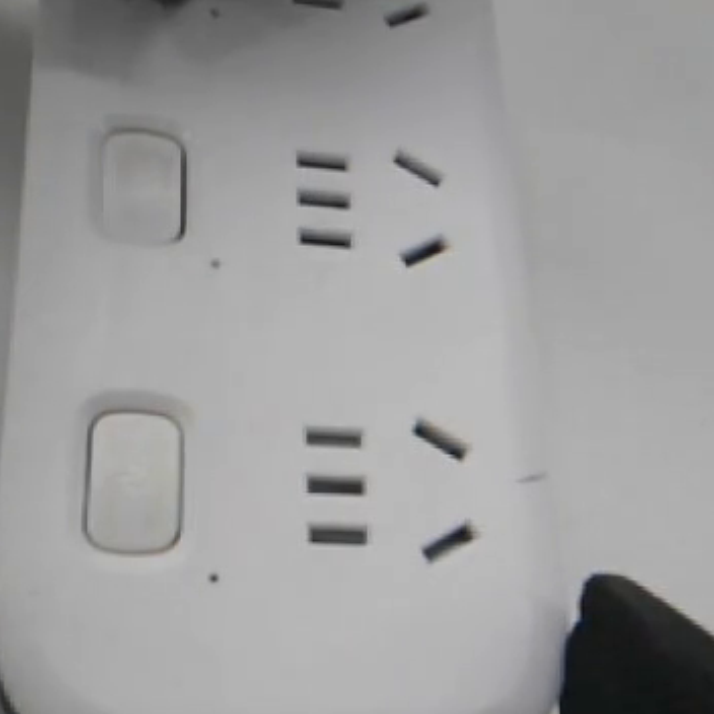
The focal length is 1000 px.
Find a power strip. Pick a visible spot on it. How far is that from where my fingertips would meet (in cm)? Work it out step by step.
Where the fingertips would meet: at (290, 689), depth ~ 12.0 cm
Power strip: at (280, 654), depth ~ 10.4 cm
Ahead = object depth - fingertip depth = 10.4 - 12.0 = -1.6 cm
Right of the fingertips ~ -0.1 cm
Down from the fingertips ~ -0.8 cm
Straight-line distance = sqrt(ahead**2 + right**2 + down**2) = sqrt((-1.6)**2 + (-0.1)**2 + (-0.8)**2) = 1.8 cm
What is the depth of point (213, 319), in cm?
11.6
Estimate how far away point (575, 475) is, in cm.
16.2
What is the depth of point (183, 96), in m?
0.13
